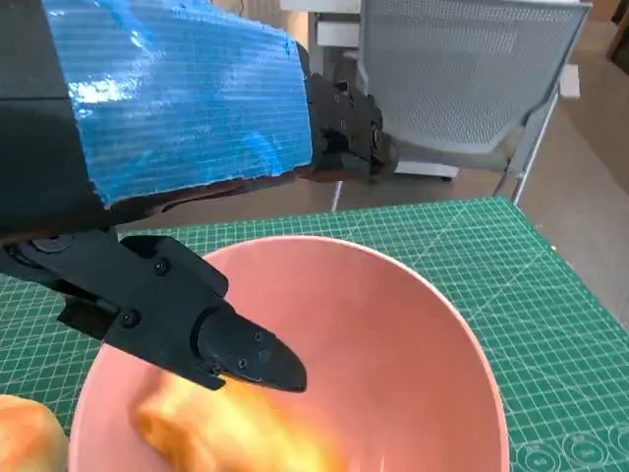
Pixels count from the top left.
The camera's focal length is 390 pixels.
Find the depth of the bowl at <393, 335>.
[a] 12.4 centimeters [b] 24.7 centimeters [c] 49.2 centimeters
[b]
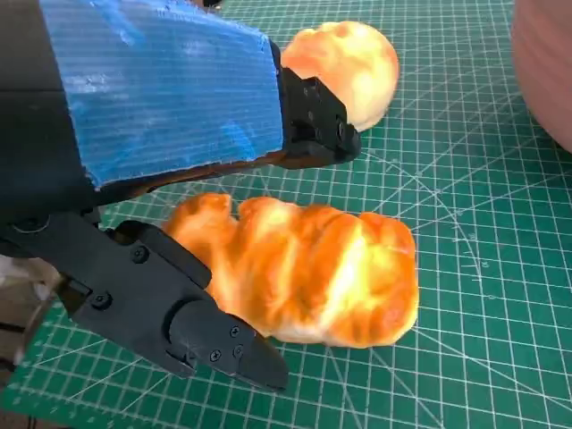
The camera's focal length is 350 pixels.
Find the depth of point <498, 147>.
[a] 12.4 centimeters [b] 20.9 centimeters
[b]
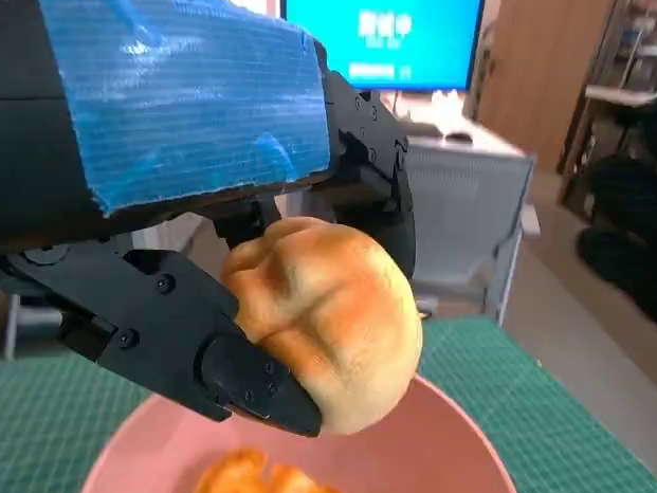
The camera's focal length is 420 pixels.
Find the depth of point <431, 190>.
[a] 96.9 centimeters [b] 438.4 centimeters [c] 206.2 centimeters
[a]
